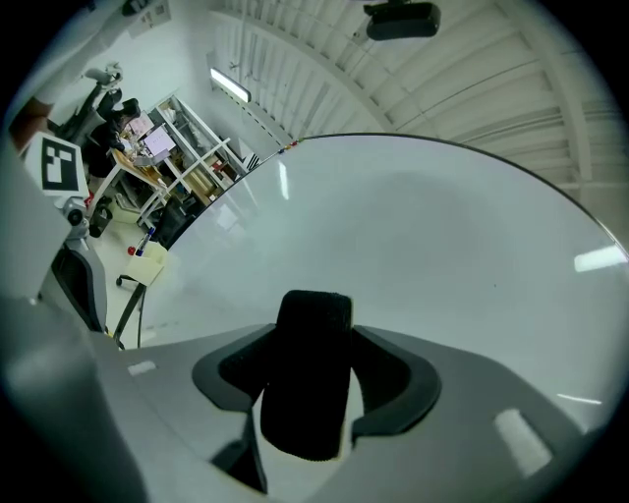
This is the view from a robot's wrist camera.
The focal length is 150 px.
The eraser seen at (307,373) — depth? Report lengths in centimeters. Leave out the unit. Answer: 9
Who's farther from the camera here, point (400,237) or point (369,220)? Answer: point (369,220)
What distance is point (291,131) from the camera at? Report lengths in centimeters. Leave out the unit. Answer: 260
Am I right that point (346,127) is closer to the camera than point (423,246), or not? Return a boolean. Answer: False
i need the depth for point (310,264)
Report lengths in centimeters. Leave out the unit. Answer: 18
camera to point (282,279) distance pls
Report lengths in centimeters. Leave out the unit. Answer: 18
